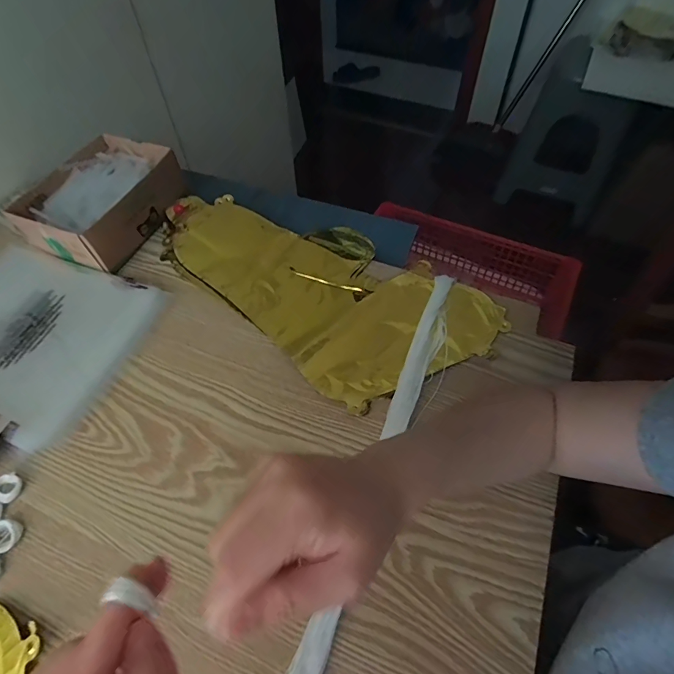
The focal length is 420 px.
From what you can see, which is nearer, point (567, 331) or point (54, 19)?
point (54, 19)

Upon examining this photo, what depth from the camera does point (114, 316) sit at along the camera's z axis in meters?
0.486

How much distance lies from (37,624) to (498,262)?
100.2 centimetres

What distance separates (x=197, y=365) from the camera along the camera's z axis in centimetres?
45.8

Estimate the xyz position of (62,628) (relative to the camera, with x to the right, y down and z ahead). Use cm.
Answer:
(-21.2, 22.5, 32.4)

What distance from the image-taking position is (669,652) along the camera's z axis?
22.0 cm

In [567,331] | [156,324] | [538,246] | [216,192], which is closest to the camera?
[156,324]

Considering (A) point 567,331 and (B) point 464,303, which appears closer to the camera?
(B) point 464,303

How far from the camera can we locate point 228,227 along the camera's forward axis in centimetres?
55.7

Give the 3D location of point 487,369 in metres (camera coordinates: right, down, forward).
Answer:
(0.162, 0.034, 0.450)

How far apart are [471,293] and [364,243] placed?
16.1cm

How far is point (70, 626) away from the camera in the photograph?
0.324 meters

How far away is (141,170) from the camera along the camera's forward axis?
1.910 ft

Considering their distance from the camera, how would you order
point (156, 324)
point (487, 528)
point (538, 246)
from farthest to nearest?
point (538, 246)
point (156, 324)
point (487, 528)

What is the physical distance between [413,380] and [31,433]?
1.266ft

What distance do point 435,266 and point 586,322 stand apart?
0.396 meters

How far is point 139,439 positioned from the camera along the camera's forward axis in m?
0.413

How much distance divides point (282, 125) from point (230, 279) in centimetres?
99.5

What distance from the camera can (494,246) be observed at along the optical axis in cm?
97.6

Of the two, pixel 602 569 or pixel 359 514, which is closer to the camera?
pixel 359 514

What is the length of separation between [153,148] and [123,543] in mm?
495

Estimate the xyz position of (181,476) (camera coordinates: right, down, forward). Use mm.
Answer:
(-145, 130, 390)

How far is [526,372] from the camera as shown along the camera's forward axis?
17.68 inches
